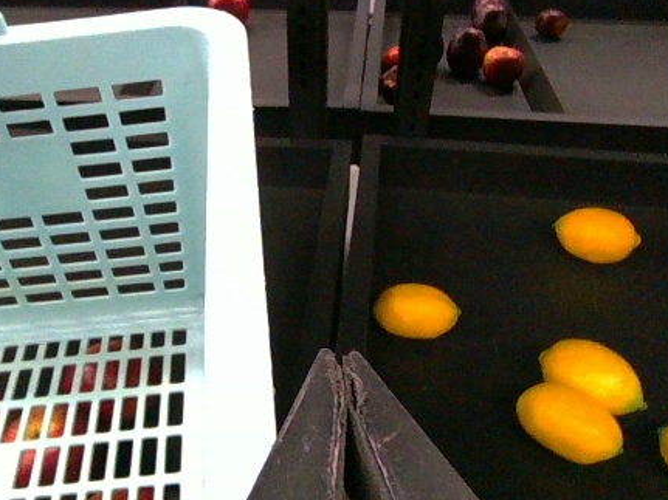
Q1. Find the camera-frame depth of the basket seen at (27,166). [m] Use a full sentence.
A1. Looking through the camera, the basket seen at (27,166) is about 0.318 meters away.

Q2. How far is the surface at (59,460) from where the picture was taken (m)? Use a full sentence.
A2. The camera depth at the surface at (59,460) is 0.327 meters.

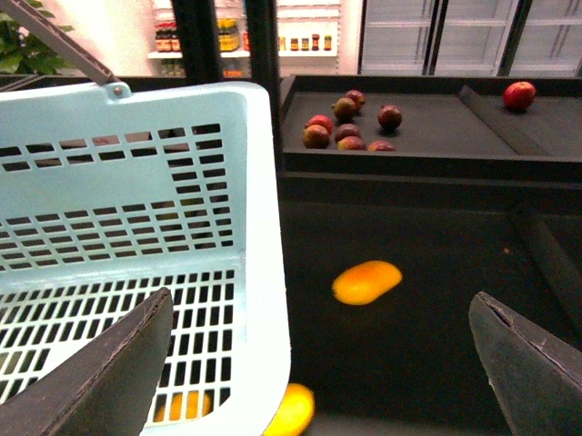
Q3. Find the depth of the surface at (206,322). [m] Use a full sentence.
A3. Looking through the camera, the surface at (206,322) is about 0.355 meters away.

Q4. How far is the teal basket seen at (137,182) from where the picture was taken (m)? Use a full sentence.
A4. The camera depth at the teal basket seen at (137,182) is 0.341 meters.

